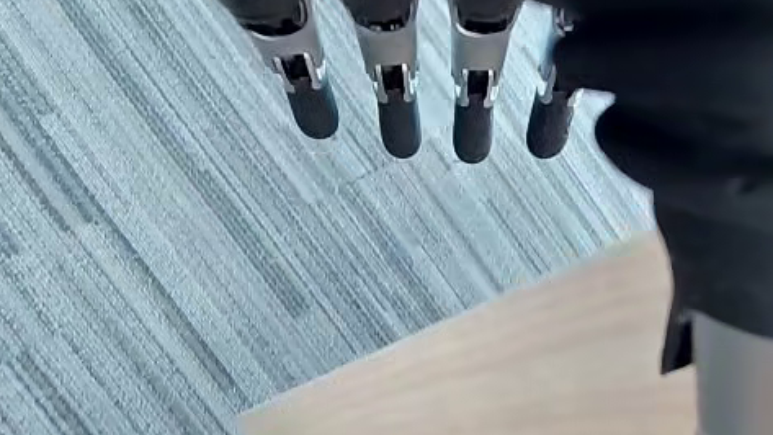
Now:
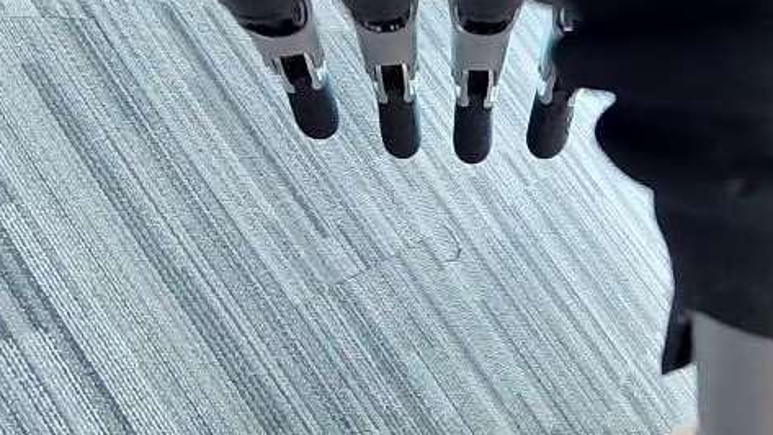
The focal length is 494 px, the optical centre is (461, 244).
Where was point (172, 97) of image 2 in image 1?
[181, 2]
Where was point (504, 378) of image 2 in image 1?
[505, 270]
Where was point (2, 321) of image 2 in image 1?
[59, 216]
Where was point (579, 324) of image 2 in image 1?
[587, 223]
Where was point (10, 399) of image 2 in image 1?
[75, 279]
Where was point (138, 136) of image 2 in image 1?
[153, 45]
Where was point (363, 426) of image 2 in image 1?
[372, 307]
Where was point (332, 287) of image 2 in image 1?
[342, 187]
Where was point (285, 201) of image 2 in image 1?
hidden
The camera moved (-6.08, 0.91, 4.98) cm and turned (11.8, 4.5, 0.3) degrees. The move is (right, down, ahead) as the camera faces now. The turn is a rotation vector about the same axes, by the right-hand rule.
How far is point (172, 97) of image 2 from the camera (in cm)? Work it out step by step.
In image 1: (181, 2)
Lens distortion: small
Corrected for the turn = (181, 2) rotated by (-11.8, -4.5, -0.3) degrees = (150, 111)
Shift in x = 150 − 172 = -22 px
Pixels from centre = 150 − 461 = -311 px
Depth = (focal length × move right − pixels from centre × move ahead) / shift = (494 × (-6.08) − (-311) × 4.98) / (-22) = (-3003.52 − (-1548.78)) / (-22) = -1454.74 / (-22) = 66.1 cm
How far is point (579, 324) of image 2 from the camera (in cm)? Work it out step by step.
In image 1: (587, 223)
Lens distortion: small
Corrected for the turn = (587, 223) rotated by (-11.8, -4.5, -0.3) degrees = (548, 324)
Shift in x = 548 − 579 = -31 px
Pixels from centre = 548 − 461 = 87 px
Depth = (focal length × move right − pixels from centre × move ahead) / shift = (494 × (-6.08) − 87 × 4.98) / (-31) = (-3003.52 − 433.26) / (-31) = -3436.78 / (-31) = 110.9 cm
